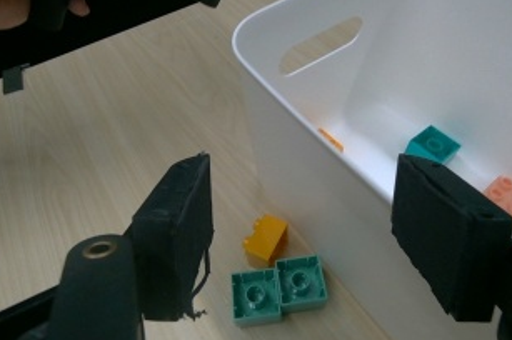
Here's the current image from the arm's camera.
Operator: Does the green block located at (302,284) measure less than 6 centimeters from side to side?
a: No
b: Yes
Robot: b
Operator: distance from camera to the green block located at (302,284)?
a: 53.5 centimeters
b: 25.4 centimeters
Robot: b
